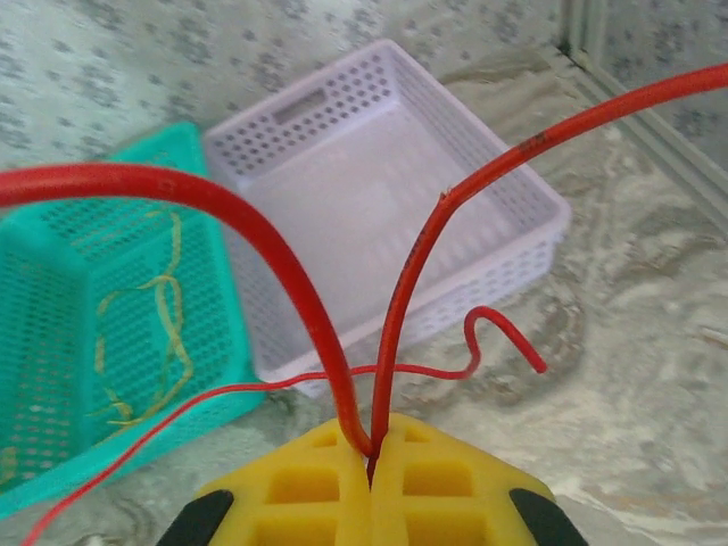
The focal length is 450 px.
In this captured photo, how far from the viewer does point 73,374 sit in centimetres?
46.3

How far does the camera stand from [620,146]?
1.410ft

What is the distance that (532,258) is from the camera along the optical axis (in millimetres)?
341

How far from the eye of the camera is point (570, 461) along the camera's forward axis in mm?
302

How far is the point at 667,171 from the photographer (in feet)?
1.33

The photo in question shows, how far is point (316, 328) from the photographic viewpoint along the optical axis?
0.06 m

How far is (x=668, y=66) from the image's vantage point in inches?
17.86

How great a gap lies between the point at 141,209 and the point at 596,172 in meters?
0.51

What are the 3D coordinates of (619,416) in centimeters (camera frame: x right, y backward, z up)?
(17.7, -30.7, -10.0)

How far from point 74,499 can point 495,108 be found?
22.95 inches

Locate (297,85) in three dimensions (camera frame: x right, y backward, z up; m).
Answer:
(-0.078, -0.509, 0.216)

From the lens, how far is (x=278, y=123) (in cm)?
52.6

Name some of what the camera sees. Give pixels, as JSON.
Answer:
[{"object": "red cable", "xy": [114, 182]}]

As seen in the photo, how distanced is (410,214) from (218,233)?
191mm

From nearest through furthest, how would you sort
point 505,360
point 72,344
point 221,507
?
1. point 221,507
2. point 505,360
3. point 72,344

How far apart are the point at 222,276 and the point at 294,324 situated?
103mm

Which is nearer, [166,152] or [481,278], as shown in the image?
[481,278]

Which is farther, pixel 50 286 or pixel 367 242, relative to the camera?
pixel 50 286
